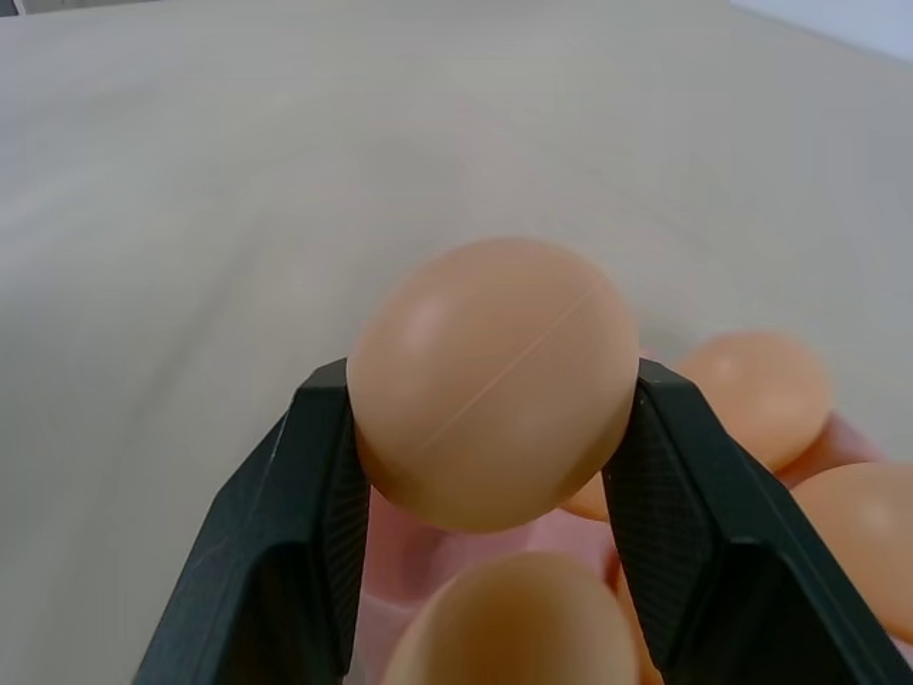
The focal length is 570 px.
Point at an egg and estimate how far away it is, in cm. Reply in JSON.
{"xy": [492, 371], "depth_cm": 7.1}
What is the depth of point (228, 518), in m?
0.062
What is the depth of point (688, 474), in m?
0.063
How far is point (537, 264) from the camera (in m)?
0.079
